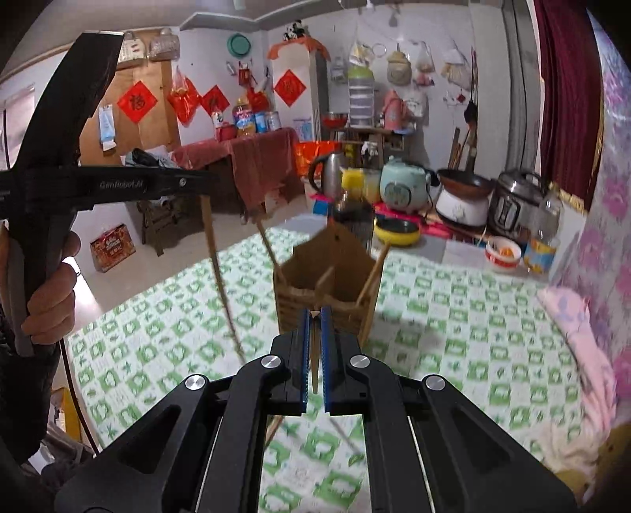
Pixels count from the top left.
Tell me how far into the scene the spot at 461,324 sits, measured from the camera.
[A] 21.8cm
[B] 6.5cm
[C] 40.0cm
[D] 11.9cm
[C]
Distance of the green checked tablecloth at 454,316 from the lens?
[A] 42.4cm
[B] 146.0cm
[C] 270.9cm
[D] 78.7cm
[A]
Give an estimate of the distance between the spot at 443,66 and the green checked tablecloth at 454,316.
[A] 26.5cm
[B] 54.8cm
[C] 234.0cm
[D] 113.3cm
[C]
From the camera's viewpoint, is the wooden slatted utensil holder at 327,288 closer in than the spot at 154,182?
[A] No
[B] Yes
[A]
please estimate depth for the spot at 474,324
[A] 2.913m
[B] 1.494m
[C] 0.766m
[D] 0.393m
[D]
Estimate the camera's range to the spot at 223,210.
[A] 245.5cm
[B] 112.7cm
[A]
